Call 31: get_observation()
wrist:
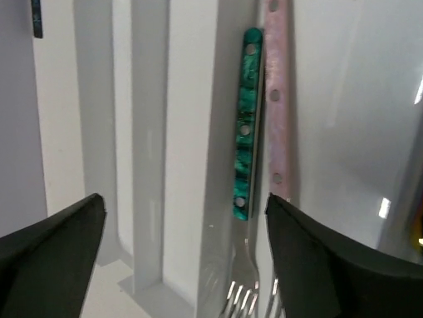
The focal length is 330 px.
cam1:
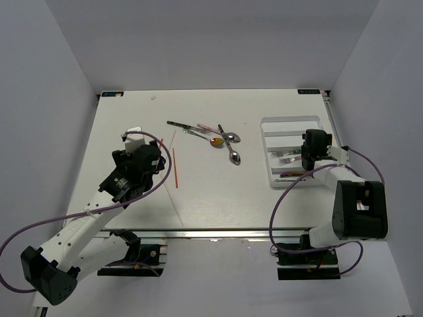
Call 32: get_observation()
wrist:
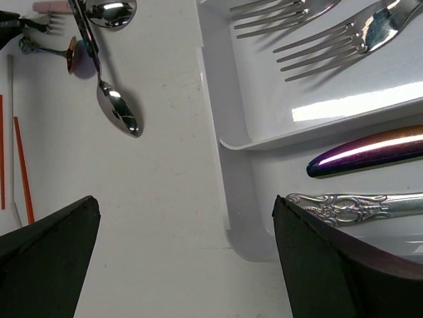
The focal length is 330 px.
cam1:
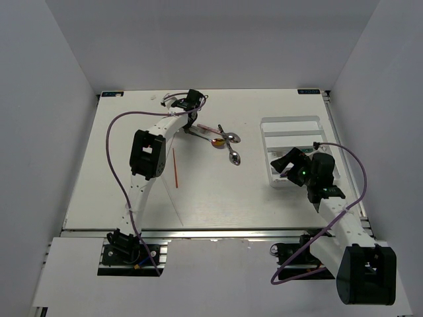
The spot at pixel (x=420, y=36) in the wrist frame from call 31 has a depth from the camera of 13.8 centimeters.
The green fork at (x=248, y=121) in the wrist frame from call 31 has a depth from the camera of 19.6 centimeters.
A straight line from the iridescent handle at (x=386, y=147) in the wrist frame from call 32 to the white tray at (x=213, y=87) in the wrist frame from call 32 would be 10.5 centimeters long.
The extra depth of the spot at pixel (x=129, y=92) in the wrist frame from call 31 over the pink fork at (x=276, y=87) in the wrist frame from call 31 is 11.4 centimeters.
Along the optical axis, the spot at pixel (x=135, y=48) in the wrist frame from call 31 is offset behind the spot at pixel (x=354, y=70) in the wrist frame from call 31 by 7.1 centimeters.
